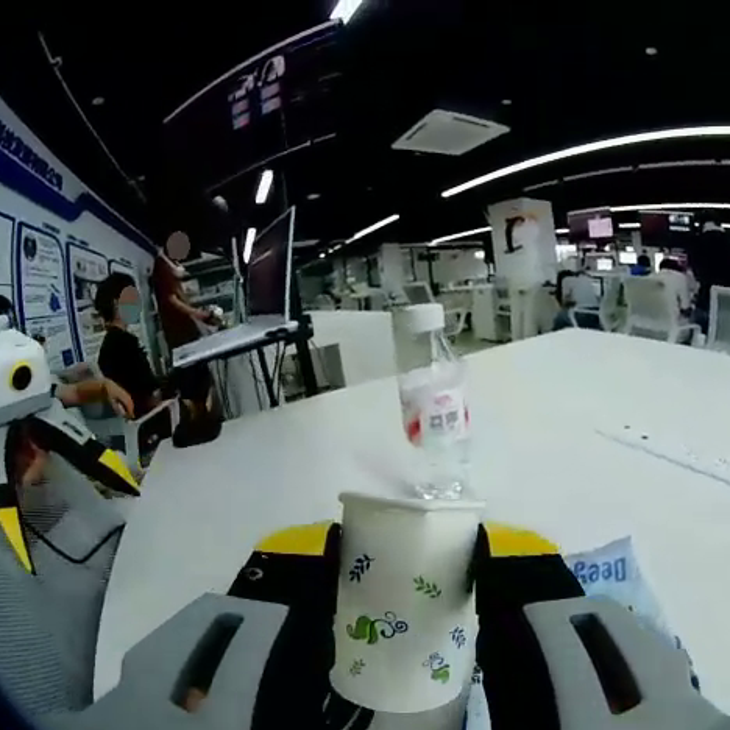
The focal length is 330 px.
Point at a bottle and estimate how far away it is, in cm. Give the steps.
Location: (429, 370)
Opposite edges: (402, 405), (465, 398)
Apparent size = sqrt((465 - 402)^2 + (405 - 398)^2) = 63 px
True size ≈ 5.3 cm
Distance from the camera = focal length * true size / apparent size = 330 * 5.3 / 63 = 27.8 cm
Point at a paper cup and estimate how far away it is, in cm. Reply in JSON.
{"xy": [406, 616], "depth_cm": 8.2}
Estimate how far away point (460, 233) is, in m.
5.183
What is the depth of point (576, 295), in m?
2.810
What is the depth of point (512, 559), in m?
0.079
